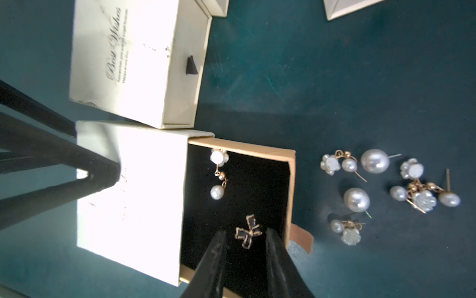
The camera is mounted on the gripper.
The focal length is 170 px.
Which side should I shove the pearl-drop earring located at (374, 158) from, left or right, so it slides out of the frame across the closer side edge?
Left.
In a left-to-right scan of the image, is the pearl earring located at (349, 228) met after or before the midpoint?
After.
